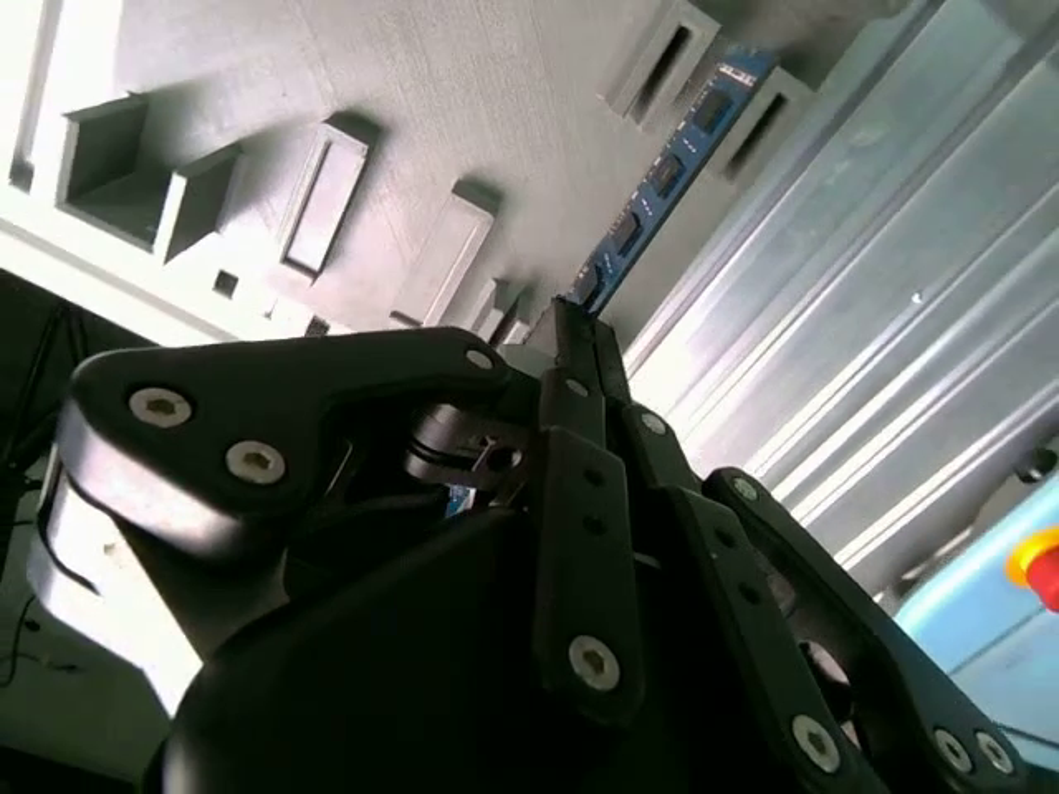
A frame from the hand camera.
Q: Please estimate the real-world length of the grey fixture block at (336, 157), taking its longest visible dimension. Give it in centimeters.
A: 5.6
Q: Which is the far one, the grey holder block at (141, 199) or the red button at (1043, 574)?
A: red button
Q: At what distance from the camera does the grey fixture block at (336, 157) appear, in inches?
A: 8.6
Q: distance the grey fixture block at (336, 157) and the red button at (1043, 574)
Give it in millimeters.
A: 312
